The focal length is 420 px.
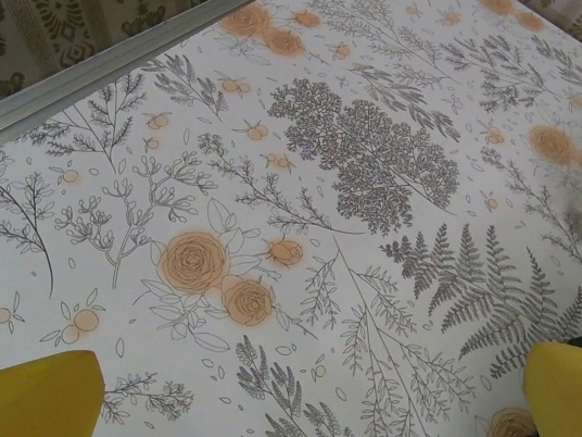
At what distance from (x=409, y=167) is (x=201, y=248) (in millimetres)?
163

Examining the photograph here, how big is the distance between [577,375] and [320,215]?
21.3 centimetres

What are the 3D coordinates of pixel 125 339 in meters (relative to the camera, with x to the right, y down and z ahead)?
(-0.090, 0.066, 0.231)

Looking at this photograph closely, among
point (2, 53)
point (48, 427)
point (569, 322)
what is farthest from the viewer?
point (2, 53)

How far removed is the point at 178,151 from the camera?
0.29 metres

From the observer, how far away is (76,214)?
25.8 centimetres

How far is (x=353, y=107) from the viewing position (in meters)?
0.33

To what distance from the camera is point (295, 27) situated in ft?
1.19

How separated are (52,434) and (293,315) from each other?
0.18m

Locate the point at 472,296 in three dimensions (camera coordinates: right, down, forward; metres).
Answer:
(0.119, 0.051, 0.273)

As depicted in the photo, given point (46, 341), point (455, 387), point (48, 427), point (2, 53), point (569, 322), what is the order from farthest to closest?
point (2, 53), point (569, 322), point (455, 387), point (46, 341), point (48, 427)

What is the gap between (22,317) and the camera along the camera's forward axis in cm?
22.8

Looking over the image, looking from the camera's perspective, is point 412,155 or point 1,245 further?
point 412,155

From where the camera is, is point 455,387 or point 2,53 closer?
point 455,387

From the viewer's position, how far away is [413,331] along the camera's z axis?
25.7 centimetres

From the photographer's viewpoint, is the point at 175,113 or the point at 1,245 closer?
the point at 1,245

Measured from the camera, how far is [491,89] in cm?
36.5

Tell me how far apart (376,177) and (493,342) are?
0.13 metres

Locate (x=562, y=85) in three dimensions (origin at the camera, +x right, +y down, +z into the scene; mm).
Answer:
(255, -125, 384)

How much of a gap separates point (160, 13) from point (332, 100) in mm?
200

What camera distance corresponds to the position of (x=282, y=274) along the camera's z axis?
0.857 ft

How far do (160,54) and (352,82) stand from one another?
0.15 metres

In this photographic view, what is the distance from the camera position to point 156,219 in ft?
0.87
